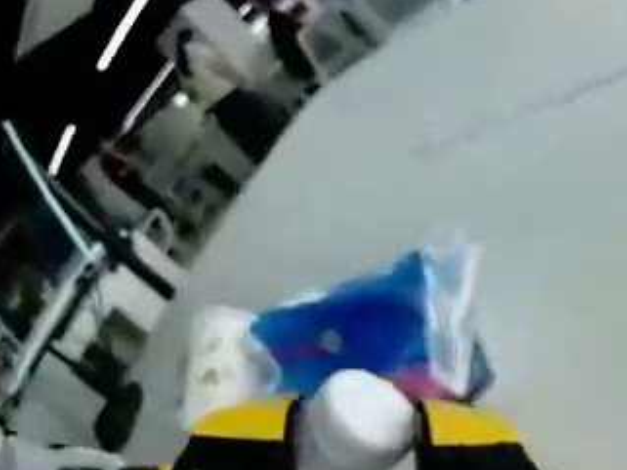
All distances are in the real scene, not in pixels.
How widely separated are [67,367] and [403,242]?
1.739m

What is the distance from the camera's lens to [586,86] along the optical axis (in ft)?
0.878

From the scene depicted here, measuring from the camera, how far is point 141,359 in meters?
0.551

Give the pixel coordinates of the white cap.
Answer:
(360, 418)

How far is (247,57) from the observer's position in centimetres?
486.7

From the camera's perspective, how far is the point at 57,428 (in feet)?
4.469

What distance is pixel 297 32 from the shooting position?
8.423ft

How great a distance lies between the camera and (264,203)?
2.110 ft

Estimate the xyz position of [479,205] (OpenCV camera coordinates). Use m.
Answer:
(0.116, -0.020, 0.275)

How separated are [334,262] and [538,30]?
1.206 feet

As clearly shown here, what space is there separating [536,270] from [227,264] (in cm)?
43.9

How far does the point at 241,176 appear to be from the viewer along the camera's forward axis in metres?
4.656

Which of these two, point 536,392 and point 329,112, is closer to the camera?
point 536,392

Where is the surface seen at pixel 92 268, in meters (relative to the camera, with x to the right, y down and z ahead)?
(-0.323, 0.051, 0.543)

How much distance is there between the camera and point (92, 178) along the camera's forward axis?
4.945 meters

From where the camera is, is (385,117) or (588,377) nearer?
(588,377)

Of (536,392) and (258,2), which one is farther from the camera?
(258,2)

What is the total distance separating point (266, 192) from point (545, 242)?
52.7 cm
